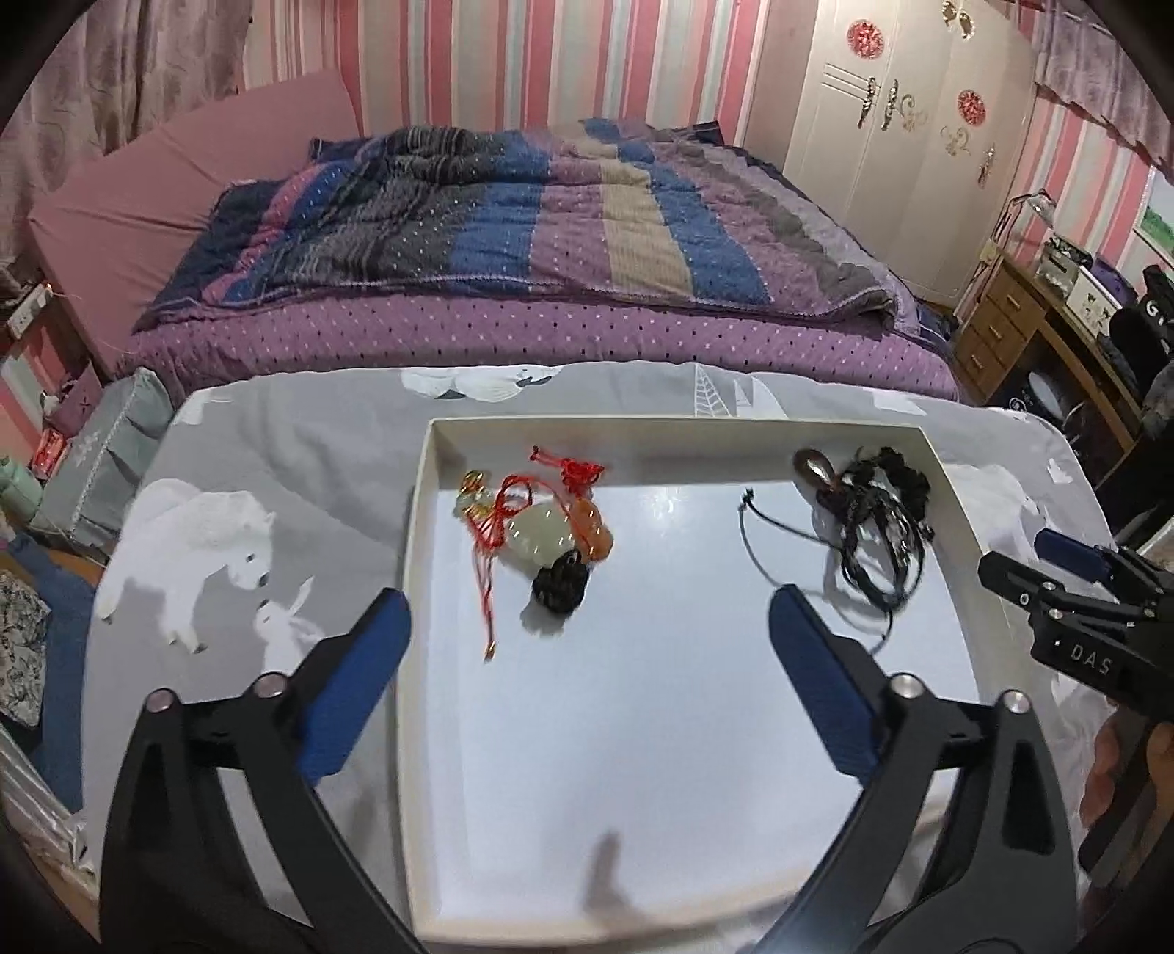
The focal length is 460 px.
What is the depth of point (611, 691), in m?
0.184
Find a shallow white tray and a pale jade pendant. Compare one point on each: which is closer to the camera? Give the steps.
Shallow white tray: at (633, 773), depth ≈ 16.2 cm
Pale jade pendant: at (540, 534), depth ≈ 21.7 cm
Depths: 16.2 < 21.7
Closer: shallow white tray
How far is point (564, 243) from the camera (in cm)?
87.3
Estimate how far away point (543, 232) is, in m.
0.900
